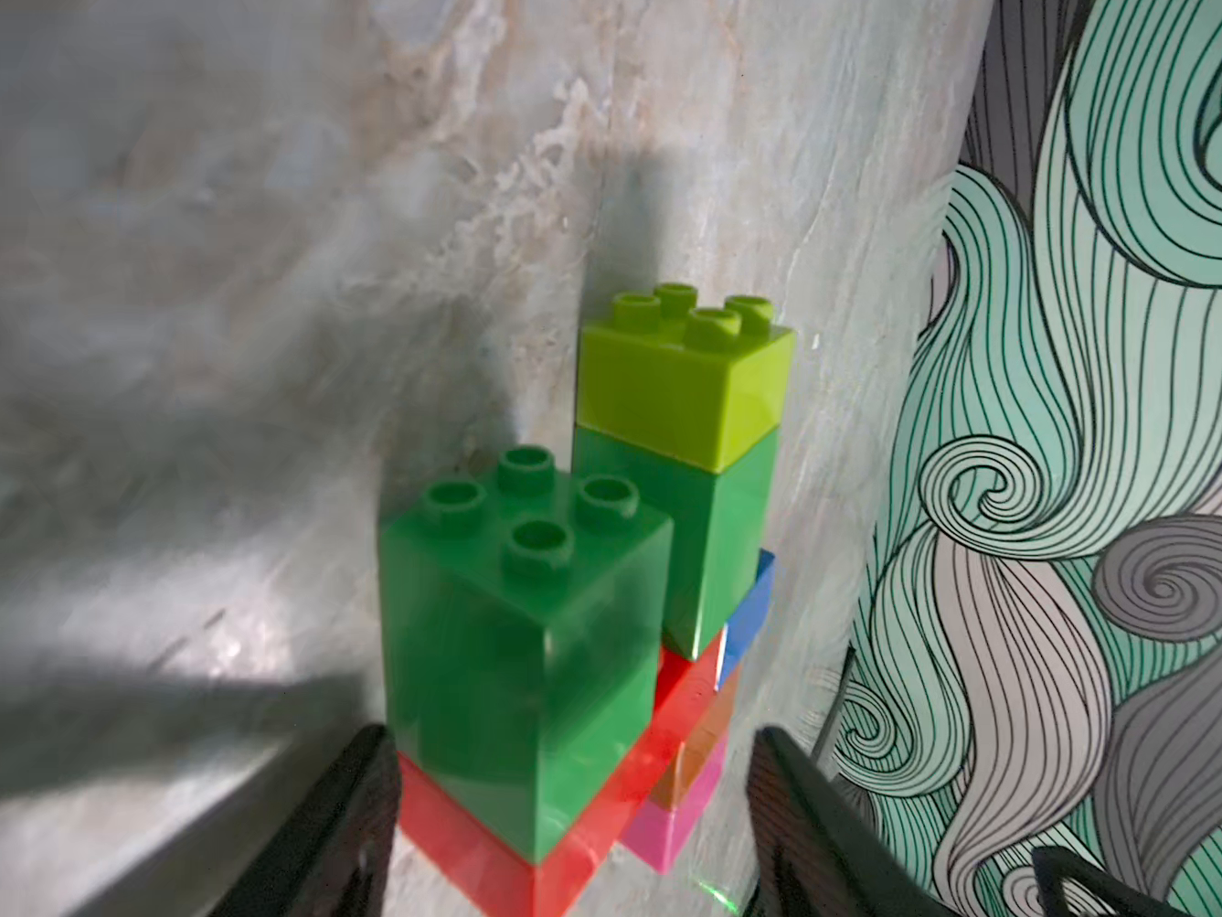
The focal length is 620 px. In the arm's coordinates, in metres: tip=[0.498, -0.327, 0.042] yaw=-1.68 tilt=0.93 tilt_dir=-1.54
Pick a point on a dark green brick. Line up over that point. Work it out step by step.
Dark green brick: at (513, 643)
Where the gripper would land: (574, 744)
Gap right in the image ~ -0.011 m
Gap up in the image ~ 0.026 m
Image right, in the arm's axes = (cos(yaw), sin(yaw)) = (cos(-1.68), sin(-1.68)) = (-0.109, -0.994)
Image up, in the arm's axes = (-sin(yaw), cos(yaw)) = (0.994, -0.109)
Move = gap right * image right + gap up * image up = -0.011 * (-0.109, -0.994) + 0.026 * (0.994, -0.109) = (0.027, 0.008) m
Target = tip + move = (0.498, -0.327) + (0.027, 0.008) = (0.525, -0.319) m
Length of the move = sqrt(0.027**2 + 0.008**2) = 0.028 m
Lined up before the move (within 0.02 m)? 0.028 >= 0.02, so no
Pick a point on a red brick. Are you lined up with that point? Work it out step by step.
Red brick: at (513, 867)
Where the gripper would land: (574, 744)
Gap right in the image ~ -0.013 m
Gap up in the image ~ -0.010 m
Image right, in the arm's axes = (cos(yaw), sin(yaw)) = (cos(-1.68), sin(-1.68)) = (-0.109, -0.994)
Image up, in the arm's axes = (-sin(yaw), cos(yaw)) = (0.994, -0.109)
Move = gap right * image right + gap up * image up = -0.013 * (-0.109, -0.994) + (-0.010) * (0.994, -0.109) = (-0.009, 0.014) m
Target = tip + move = (0.498, -0.327) + (-0.009, 0.014) = (0.489, -0.313) m
Length of the move = sqrt((-0.009)**2 + 0.014**2) = 0.017 m
Lined up (within 0.02 m)? 0.017 < 0.02, so yes
